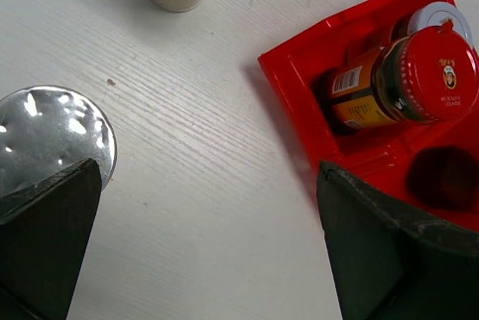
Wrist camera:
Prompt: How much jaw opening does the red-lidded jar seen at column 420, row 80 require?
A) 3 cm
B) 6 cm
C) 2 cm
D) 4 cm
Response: B

